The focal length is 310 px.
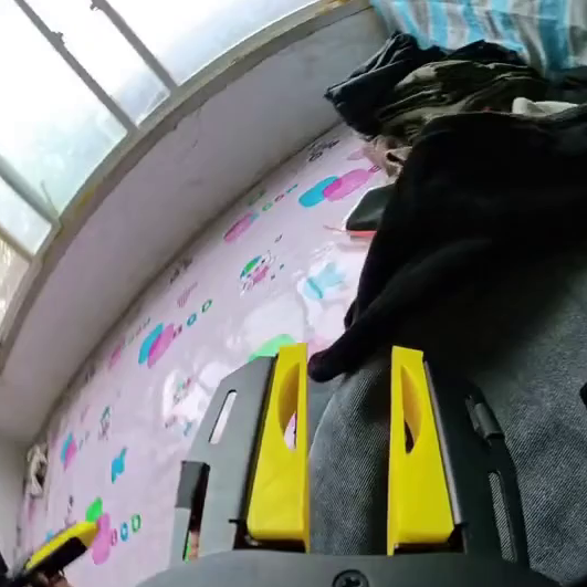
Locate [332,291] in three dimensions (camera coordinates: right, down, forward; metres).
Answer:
(0.091, -0.006, 0.740)

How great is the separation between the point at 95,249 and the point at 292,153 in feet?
4.46

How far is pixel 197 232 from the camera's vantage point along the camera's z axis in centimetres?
197.9

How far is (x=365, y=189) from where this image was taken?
3.357 feet

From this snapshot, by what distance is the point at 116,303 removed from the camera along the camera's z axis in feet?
6.56

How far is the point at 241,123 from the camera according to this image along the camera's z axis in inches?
67.69

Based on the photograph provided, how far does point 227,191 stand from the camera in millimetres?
1911

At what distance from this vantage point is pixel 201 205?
6.239 ft

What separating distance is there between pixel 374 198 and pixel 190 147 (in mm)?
1296

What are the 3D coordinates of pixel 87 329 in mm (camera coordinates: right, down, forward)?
(-1470, 201, 1982)

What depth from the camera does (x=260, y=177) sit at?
6.327ft

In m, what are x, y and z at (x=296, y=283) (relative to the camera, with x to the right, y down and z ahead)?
(0.009, -0.027, 0.858)

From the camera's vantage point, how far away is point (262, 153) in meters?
1.85

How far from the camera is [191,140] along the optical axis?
66.30 inches

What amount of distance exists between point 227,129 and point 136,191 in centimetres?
62.8
